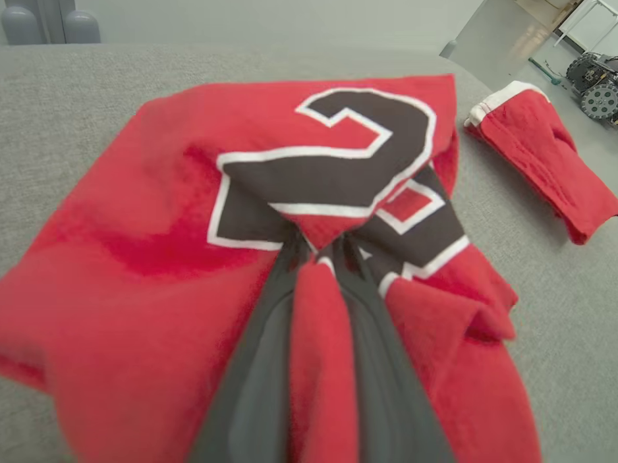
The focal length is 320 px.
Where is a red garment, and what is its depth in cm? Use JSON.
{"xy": [516, 121], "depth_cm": 28.8}
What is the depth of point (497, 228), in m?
0.26
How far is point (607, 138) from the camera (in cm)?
182.4
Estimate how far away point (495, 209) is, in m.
0.27
